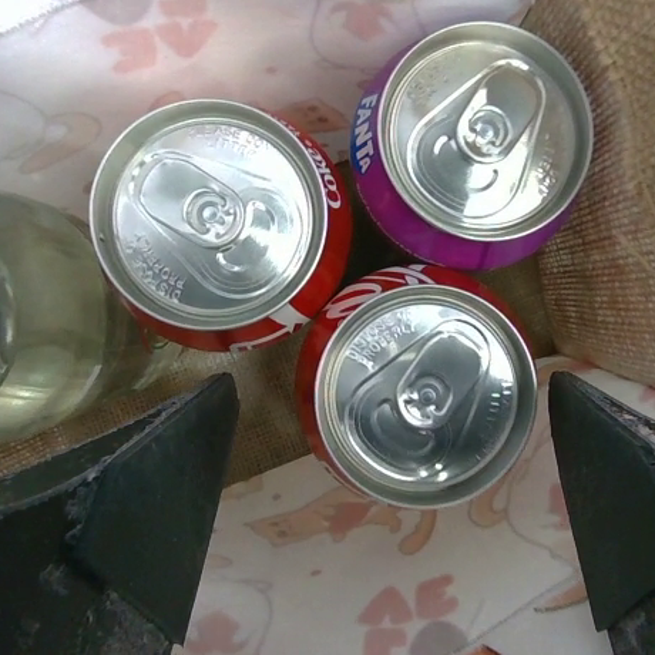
Q1. Check the distance from my fingertips to the bag at (x=84, y=77). No need to be exact.
A1. 0.11m

Q2. Tell me whether the jaws would still fall short of the purple can once pushed 0.023m along their axis.
A2. yes

Q3. The gripper needs to line up with the purple can; what side-to-side move does that take? No need to be exact.
A3. right: 0.02m

